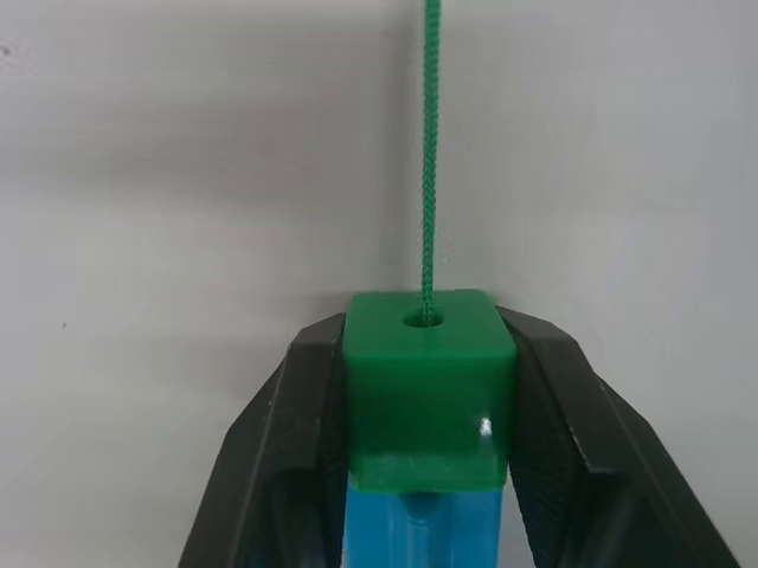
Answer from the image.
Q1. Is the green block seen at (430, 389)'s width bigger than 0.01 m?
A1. yes

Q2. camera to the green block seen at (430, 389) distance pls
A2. 0.074 m, roughly.

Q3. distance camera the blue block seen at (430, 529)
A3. The depth is 0.091 m.

